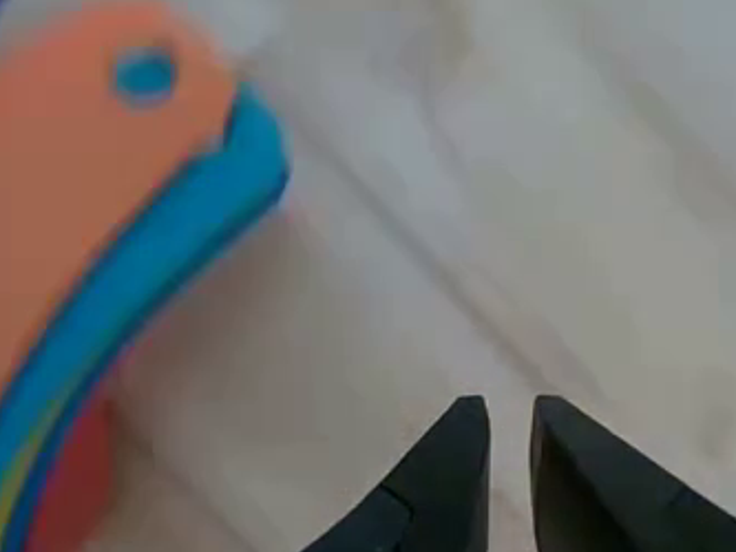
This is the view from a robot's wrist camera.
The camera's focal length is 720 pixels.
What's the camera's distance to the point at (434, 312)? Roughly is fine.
about 174 millimetres
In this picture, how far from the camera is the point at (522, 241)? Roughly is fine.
about 174 millimetres
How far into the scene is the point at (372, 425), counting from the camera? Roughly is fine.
about 173 millimetres
